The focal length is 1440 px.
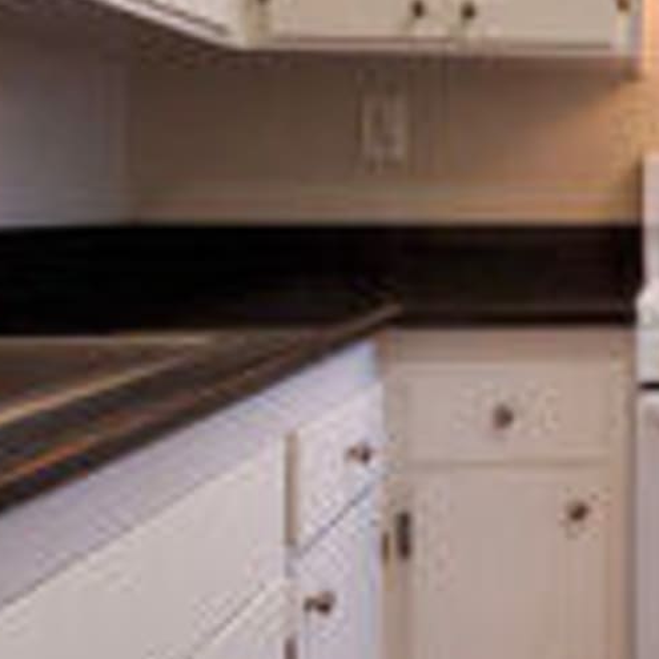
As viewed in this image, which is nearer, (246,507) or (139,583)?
(139,583)

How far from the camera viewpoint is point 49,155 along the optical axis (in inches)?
96.4

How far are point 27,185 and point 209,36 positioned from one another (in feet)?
1.34

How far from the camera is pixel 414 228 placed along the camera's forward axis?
278 centimetres

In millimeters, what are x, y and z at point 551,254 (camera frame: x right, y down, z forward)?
(421, -144, 2796)

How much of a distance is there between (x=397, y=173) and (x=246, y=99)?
1.06ft

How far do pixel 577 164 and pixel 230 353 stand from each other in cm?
157

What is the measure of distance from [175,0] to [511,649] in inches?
41.9

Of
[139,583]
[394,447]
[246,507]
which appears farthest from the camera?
[394,447]

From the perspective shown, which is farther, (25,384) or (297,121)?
(297,121)

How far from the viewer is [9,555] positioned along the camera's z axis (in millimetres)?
868

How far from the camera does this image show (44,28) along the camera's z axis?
2.19 metres

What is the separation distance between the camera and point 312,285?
2.42m

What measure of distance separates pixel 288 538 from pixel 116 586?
1.74 feet

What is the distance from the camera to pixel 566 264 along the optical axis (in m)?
2.75

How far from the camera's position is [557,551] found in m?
2.18

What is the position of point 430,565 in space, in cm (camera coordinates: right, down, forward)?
(15, 34, 217)

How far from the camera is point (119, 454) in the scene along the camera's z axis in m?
0.99

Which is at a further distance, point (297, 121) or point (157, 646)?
point (297, 121)

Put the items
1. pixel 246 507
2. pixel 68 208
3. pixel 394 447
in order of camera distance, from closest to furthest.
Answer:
pixel 246 507
pixel 394 447
pixel 68 208

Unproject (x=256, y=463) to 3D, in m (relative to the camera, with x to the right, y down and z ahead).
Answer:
(-0.07, 0.13, 1.42)

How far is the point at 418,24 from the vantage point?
7.85 ft

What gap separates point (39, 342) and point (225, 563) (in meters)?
0.34
